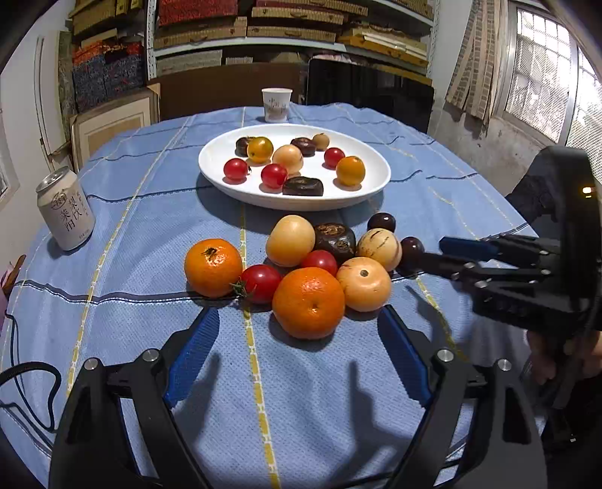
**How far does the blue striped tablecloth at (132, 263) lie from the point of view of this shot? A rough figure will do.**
About 0.18m.

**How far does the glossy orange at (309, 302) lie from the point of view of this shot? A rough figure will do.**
About 0.13m.

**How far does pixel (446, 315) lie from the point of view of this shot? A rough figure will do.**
About 0.17m.

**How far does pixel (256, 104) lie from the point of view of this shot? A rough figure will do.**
About 1.15m.

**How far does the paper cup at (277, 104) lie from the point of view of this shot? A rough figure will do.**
About 0.46m.

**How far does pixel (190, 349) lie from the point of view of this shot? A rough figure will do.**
About 0.08m.

